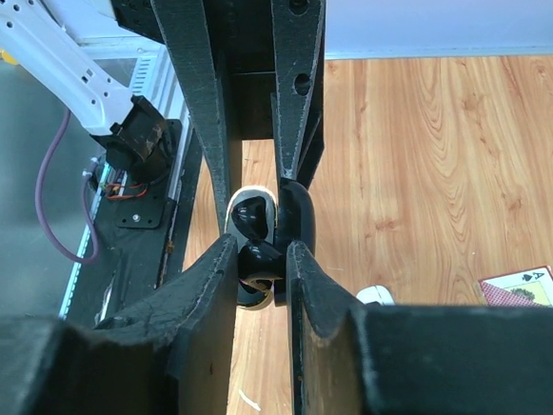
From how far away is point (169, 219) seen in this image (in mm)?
614

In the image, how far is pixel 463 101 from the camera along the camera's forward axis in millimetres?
657

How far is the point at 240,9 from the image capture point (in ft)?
0.576

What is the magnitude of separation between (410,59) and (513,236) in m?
0.350

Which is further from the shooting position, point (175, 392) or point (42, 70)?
point (42, 70)

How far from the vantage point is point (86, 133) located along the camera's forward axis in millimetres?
703

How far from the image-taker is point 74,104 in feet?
1.562

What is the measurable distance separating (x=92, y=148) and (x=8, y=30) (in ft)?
0.993

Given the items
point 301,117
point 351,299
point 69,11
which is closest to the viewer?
point 351,299

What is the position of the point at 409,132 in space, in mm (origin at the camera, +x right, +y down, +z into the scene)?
(211, -118, 641)

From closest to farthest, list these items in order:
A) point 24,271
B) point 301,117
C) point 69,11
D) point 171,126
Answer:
point 301,117 < point 24,271 < point 171,126 < point 69,11

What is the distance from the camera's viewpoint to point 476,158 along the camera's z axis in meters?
0.608

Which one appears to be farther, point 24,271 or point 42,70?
point 24,271

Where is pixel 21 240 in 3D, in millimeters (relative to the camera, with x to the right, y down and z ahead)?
(-390, 50, 625)

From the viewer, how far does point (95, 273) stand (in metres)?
0.584

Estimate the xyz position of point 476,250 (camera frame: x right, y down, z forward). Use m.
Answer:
(0.268, 0.058, 0.546)

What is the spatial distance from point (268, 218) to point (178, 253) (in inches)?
17.65

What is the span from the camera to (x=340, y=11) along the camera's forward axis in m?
0.718

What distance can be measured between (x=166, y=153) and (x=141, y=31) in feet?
1.121

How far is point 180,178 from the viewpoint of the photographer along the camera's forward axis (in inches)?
25.54

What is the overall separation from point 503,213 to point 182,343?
1.957 feet

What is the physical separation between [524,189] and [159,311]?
24.62 inches

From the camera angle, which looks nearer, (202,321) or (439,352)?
(439,352)
